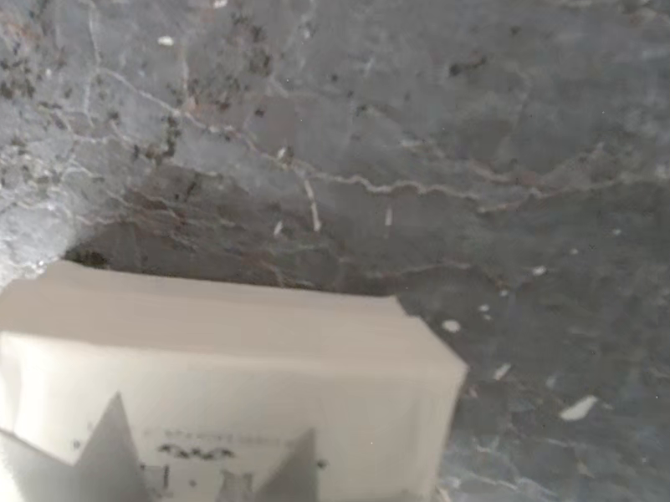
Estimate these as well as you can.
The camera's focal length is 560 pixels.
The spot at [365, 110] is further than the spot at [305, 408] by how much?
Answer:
Just about 1.1 in.
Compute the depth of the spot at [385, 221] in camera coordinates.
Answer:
I'd say 4.6 in.
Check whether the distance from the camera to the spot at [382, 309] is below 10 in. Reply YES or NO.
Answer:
YES
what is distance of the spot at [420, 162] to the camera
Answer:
Somewhere near 4.6 in.
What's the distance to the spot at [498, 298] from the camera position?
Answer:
That's 4.9 in.
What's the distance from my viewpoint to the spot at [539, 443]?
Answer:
Somewhere near 5.3 in.
